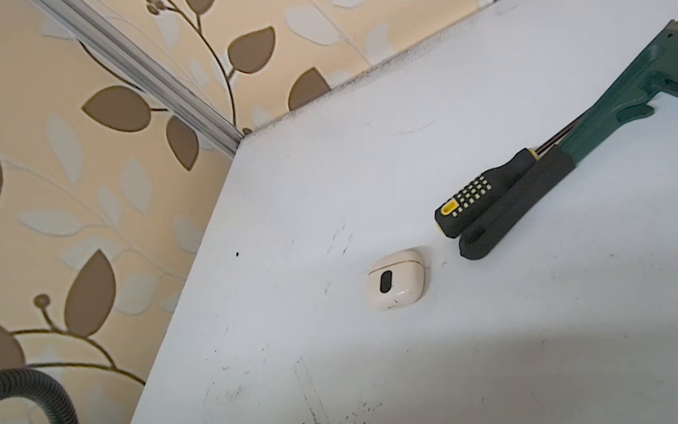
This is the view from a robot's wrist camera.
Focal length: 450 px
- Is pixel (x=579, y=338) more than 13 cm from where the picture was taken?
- yes
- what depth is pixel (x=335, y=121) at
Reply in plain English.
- Approximately 62.2 cm.
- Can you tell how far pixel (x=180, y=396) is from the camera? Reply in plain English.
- Its depth is about 54.0 cm.
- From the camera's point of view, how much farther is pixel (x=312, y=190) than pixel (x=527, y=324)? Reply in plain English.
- Pixel (x=312, y=190) is 27.9 cm farther back.
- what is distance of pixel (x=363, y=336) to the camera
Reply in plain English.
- Roughly 39.0 cm from the viewpoint.
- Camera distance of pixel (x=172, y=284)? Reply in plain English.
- 74.1 cm from the camera.
